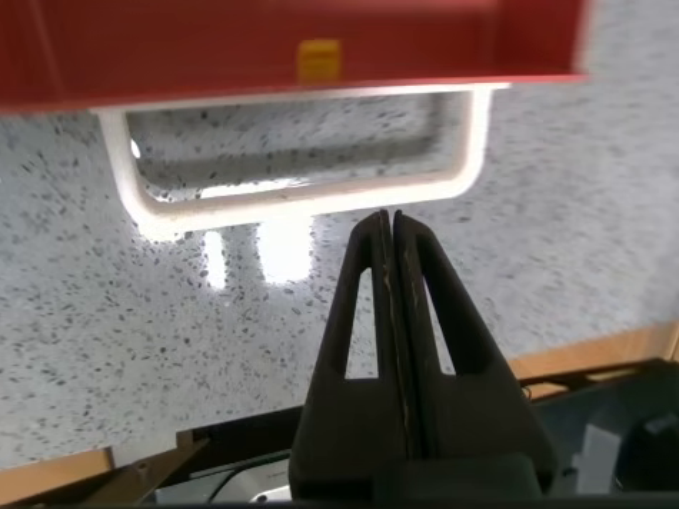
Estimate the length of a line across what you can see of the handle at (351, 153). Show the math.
True span ≈ 15.0 cm
Edge pixels: (114, 173), (484, 143)
Span in pixels = sqrt((484 - 114)^2 + (173 - 143)^2) = 371 px
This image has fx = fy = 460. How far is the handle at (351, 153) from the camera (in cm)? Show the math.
Depth = focal length * true span / span in pixels = 460 * 15.0 / 371 = 18.6 cm
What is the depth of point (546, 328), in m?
0.317
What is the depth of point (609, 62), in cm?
24.9
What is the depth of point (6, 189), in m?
0.182
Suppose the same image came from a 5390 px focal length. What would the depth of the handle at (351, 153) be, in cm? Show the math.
Depth = focal length * true span / span in pixels = 5390 * 15.0 / 371 = 217.9 cm
